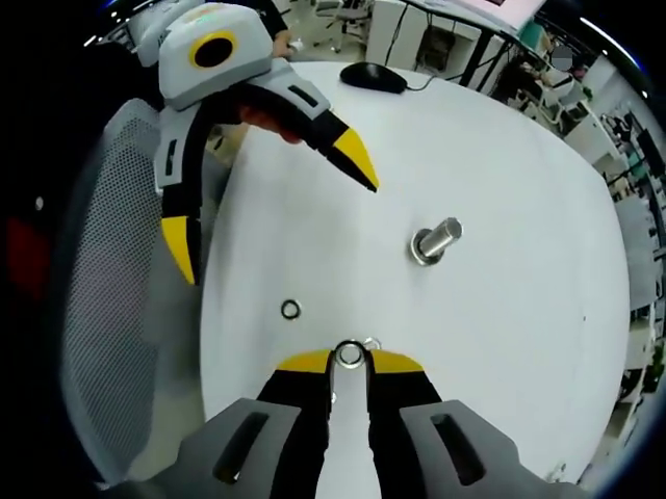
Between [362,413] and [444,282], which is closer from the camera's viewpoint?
[362,413]

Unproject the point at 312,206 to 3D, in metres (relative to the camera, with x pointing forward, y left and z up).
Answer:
(0.220, 0.028, 0.049)

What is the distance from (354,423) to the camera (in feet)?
0.541

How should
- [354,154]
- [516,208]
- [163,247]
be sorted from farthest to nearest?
1. [516,208]
2. [163,247]
3. [354,154]

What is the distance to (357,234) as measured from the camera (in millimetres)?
214

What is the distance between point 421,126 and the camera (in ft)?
0.856

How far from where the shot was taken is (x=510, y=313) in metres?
0.196

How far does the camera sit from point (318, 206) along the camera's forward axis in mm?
221

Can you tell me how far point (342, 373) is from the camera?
179mm

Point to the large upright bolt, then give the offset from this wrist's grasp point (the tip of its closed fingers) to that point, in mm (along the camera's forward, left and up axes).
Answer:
(435, 242), offset (42, -73, 71)

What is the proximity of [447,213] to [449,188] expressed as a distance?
0.035 metres

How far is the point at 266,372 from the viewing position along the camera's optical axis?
176mm

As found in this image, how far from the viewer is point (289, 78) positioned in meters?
0.120

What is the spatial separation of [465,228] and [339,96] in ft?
0.854

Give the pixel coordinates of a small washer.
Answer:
(352, 355)

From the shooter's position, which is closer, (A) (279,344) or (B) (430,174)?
(A) (279,344)

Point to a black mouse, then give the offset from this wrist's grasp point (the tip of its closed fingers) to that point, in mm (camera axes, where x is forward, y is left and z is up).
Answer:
(374, 76), offset (137, -49, 344)

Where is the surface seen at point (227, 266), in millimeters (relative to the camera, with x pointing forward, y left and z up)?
(201, 113, -12)

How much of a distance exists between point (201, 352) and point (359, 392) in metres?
0.162

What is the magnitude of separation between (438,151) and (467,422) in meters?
0.294
